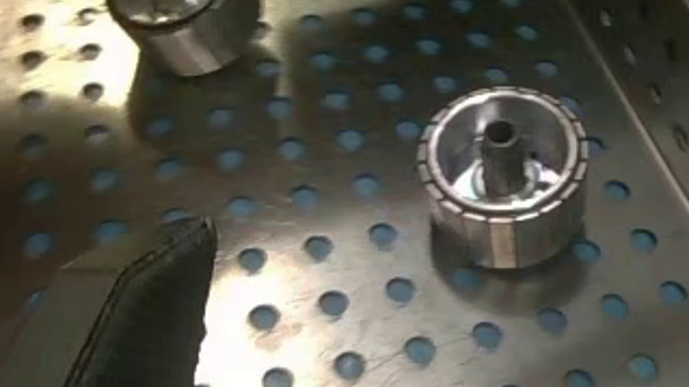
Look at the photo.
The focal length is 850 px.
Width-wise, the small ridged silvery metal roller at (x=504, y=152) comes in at 3cm.
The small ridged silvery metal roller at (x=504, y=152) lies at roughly 18cm from the camera.
